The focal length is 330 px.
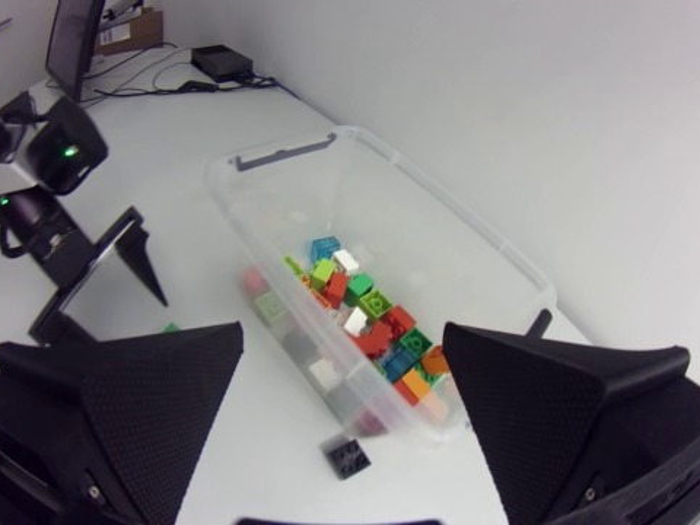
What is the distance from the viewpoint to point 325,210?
40.2 centimetres

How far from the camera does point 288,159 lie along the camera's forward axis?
0.320 meters

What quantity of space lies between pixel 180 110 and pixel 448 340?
0.794 m

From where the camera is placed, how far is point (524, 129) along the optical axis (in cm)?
42.6

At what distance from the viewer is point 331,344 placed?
0.184 m

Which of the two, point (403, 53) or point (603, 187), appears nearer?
point (603, 187)

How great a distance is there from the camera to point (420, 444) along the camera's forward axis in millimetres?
156

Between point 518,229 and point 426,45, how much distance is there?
0.355 meters

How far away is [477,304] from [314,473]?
0.756ft

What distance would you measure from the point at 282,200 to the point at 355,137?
10.6cm

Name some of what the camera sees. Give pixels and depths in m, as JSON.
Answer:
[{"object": "container", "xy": [477, 232], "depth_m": 0.287}]

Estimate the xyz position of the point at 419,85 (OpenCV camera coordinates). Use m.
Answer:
(0.126, -0.319, 0.530)

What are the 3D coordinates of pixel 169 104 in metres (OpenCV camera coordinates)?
(-0.445, -0.385, 0.663)

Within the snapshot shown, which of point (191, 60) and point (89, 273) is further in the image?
point (191, 60)

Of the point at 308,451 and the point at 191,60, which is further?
the point at 191,60

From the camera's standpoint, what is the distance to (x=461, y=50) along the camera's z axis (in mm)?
434

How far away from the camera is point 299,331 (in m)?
0.268

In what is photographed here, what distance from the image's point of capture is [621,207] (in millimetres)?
352
